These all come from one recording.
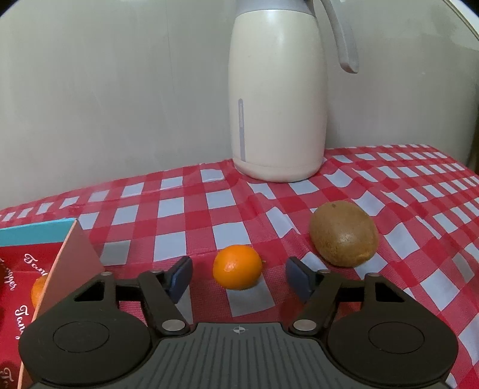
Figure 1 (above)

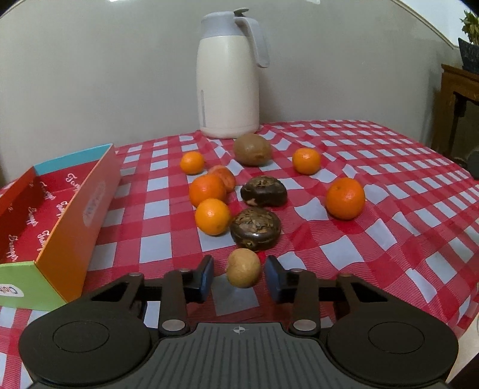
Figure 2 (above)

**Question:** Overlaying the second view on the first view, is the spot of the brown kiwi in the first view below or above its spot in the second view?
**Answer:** Below.

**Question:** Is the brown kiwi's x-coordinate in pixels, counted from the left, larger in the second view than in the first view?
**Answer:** No.

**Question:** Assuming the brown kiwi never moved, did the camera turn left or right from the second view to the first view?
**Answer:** Left.

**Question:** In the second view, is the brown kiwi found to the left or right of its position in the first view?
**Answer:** Left.

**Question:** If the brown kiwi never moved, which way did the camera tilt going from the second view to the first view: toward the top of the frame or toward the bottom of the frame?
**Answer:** Toward the top of the frame.

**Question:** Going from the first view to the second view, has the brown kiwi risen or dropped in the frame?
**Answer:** Risen.

